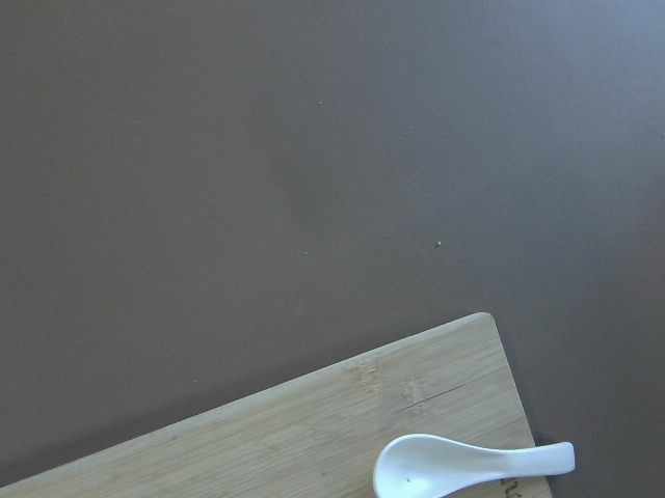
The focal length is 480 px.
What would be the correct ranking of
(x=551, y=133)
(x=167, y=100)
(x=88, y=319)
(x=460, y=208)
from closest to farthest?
(x=88, y=319)
(x=167, y=100)
(x=460, y=208)
(x=551, y=133)

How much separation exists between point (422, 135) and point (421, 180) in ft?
0.096

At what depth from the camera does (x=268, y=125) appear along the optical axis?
285 millimetres

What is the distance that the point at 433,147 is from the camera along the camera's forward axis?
309mm

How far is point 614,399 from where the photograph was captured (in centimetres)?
31.8

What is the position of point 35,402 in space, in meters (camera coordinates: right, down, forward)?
(-0.148, 0.075, 0.239)

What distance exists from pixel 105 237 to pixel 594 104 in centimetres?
33.6

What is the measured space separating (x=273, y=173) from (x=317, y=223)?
1.52 inches

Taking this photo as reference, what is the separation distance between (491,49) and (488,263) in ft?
0.483

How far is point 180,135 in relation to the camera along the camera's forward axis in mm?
272

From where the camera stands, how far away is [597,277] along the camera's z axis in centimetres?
32.8

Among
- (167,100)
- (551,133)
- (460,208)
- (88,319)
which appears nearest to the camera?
(88,319)

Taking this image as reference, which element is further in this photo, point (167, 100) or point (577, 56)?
point (577, 56)

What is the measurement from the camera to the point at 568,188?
0.331 meters

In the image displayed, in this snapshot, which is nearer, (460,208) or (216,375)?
(216,375)

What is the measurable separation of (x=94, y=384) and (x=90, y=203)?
0.309 ft

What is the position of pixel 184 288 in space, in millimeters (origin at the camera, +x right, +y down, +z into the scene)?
(-81, 20, 263)

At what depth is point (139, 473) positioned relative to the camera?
0.764 ft

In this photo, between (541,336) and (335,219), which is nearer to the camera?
(335,219)

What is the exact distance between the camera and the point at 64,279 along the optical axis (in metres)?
0.249

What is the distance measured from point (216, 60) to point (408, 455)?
245 mm

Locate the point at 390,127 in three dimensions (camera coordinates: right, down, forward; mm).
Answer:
(36, -79, 304)

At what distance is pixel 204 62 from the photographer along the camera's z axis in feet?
0.918
